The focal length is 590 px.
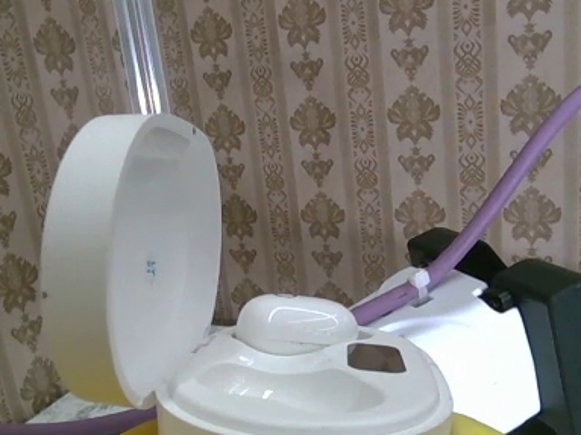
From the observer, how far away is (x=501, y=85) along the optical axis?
2.325 ft

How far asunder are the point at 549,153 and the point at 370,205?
23.7 cm

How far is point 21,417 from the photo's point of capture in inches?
28.00

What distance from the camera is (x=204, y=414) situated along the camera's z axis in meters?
0.074

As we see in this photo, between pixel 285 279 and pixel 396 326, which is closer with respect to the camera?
pixel 396 326

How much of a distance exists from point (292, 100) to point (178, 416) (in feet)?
2.546

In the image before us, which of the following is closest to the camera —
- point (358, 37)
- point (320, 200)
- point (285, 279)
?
point (358, 37)

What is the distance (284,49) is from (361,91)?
4.90 inches

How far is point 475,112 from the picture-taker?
0.728 meters

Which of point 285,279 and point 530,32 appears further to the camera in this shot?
point 285,279

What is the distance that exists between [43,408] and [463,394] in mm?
677

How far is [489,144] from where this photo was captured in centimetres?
73.0

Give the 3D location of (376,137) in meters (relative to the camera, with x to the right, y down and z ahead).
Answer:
(0.115, -0.106, 0.789)

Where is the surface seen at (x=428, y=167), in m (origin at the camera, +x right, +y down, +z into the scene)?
(0.180, -0.065, 0.769)

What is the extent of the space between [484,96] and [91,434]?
639 mm

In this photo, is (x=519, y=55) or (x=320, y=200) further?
(x=320, y=200)

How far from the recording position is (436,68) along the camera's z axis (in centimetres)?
73.6

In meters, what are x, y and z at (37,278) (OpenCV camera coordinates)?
(-0.320, 0.077, 0.746)

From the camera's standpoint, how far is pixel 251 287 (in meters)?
0.939

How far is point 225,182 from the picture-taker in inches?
35.73

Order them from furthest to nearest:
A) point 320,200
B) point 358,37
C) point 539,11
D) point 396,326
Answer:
point 320,200 > point 358,37 > point 539,11 > point 396,326

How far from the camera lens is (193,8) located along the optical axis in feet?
2.813

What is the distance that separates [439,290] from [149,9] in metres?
0.782
